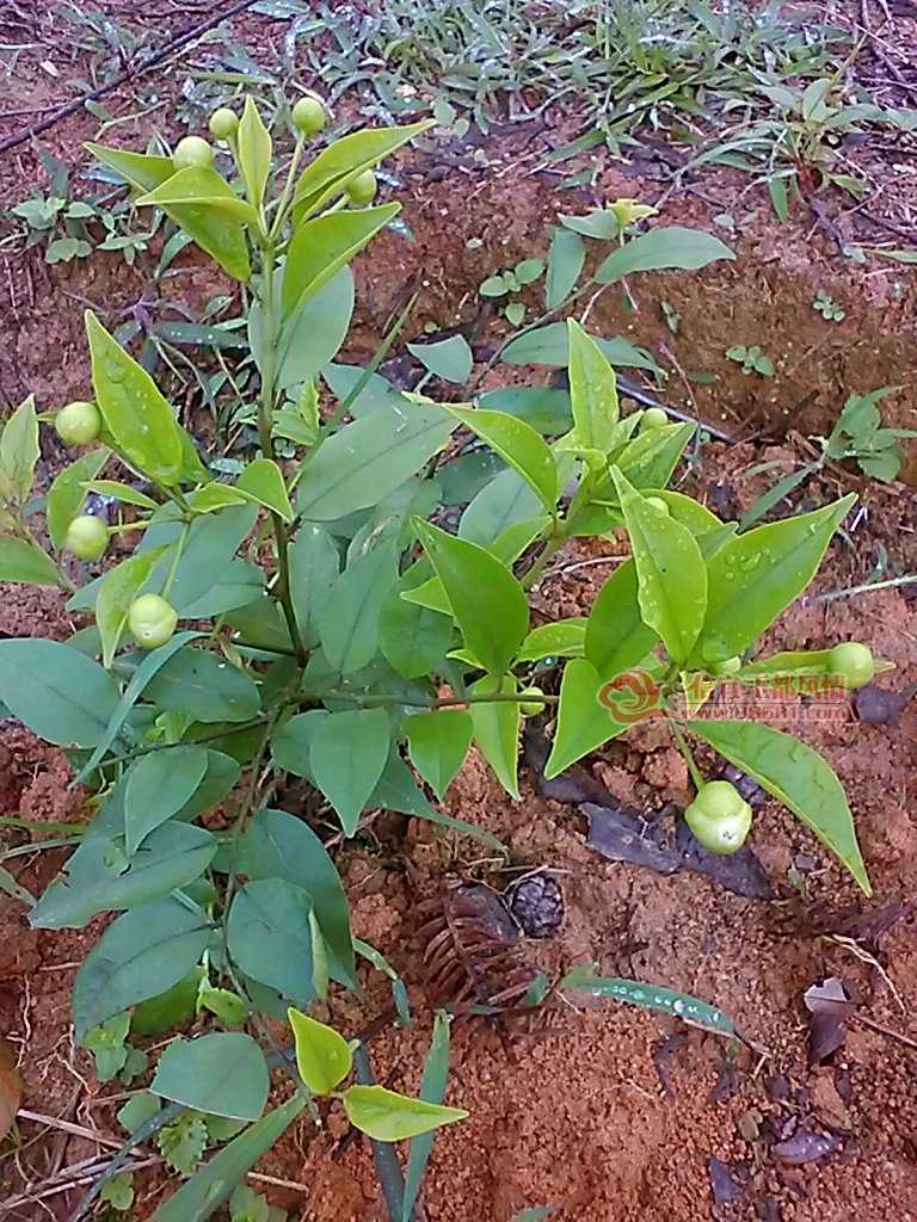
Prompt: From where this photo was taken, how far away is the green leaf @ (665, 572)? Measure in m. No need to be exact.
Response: 0.55

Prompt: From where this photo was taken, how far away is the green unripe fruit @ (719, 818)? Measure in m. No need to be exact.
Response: 0.54

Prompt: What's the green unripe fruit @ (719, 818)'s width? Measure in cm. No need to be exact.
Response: 2

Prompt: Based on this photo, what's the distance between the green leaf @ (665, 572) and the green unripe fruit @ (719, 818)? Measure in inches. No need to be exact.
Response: 3

